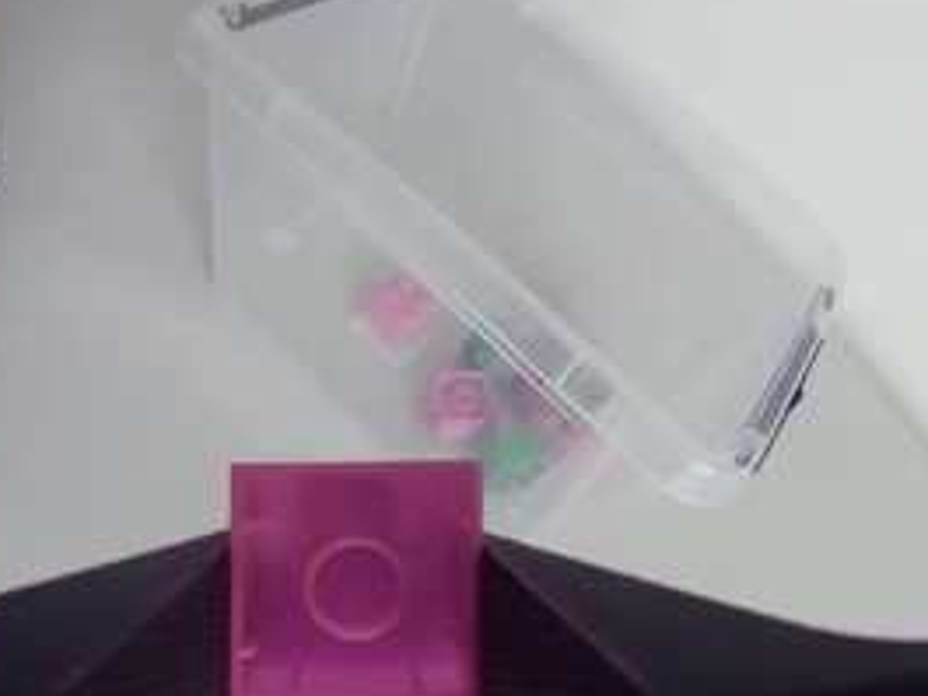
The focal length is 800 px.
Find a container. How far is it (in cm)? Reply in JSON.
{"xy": [635, 348], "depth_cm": 43.3}
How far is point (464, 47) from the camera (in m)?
0.42
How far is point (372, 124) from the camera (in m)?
0.47
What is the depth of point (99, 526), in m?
0.36
